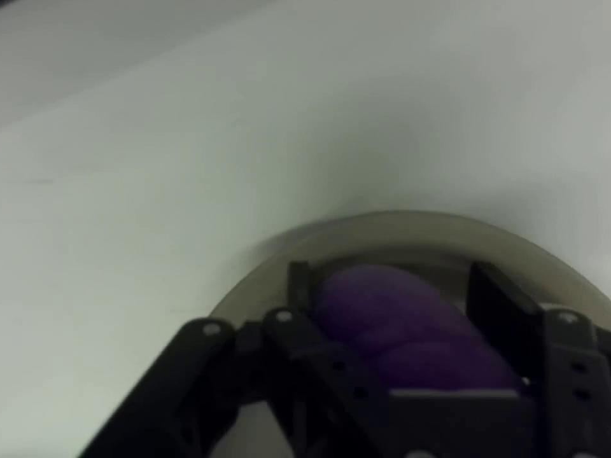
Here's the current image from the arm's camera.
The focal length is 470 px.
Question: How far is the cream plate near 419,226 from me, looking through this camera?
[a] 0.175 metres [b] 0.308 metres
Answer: [a]

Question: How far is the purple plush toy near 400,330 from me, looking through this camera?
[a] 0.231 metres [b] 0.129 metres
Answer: [b]

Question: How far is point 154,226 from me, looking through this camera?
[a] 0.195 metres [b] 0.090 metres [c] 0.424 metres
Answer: [a]

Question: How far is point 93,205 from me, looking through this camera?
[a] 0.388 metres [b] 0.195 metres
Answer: [b]

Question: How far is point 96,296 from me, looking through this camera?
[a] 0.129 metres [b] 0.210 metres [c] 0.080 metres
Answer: [b]

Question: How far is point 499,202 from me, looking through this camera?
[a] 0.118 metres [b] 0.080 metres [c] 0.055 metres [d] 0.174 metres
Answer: [d]

